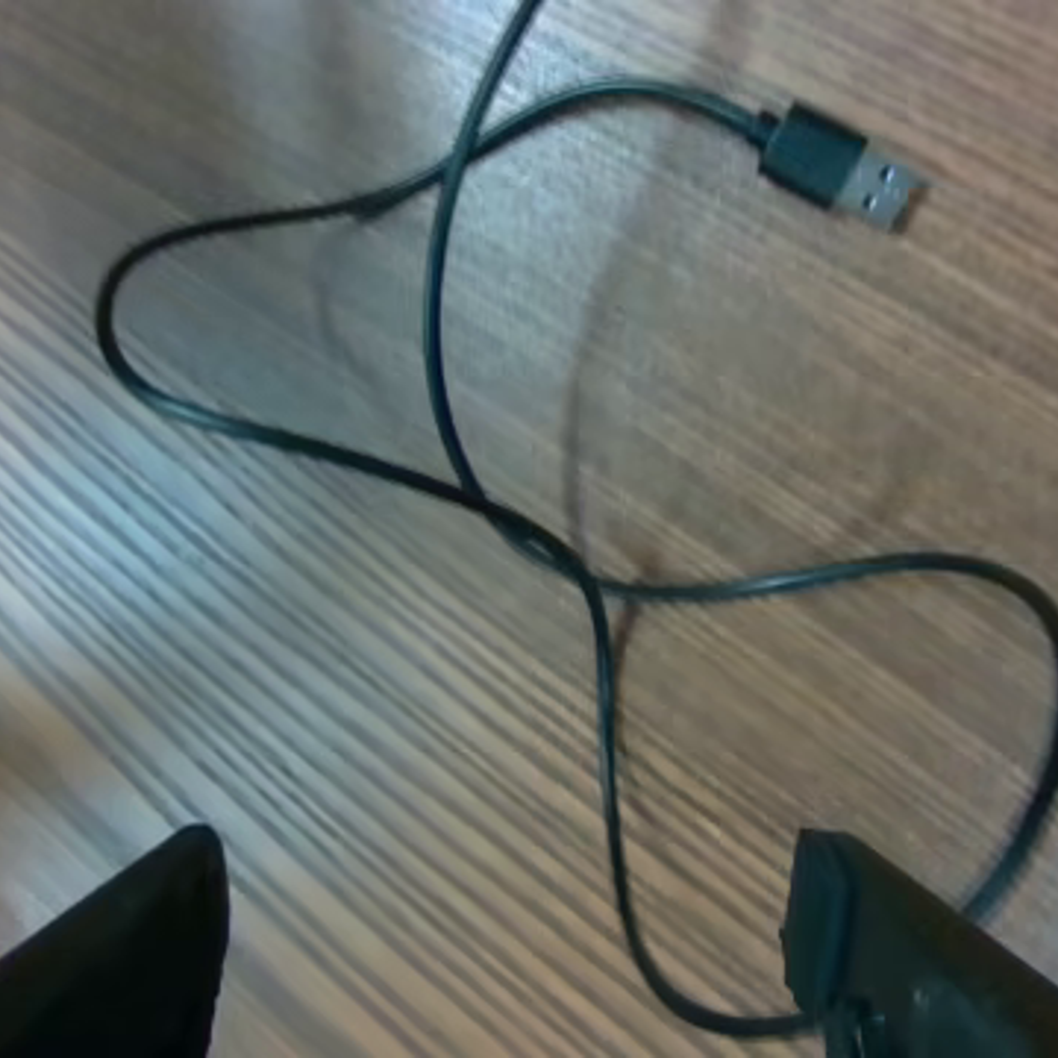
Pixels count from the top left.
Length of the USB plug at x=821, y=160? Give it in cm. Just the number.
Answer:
3.2
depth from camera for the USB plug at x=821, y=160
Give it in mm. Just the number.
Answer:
193
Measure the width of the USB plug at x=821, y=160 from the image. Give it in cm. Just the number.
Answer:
1.6
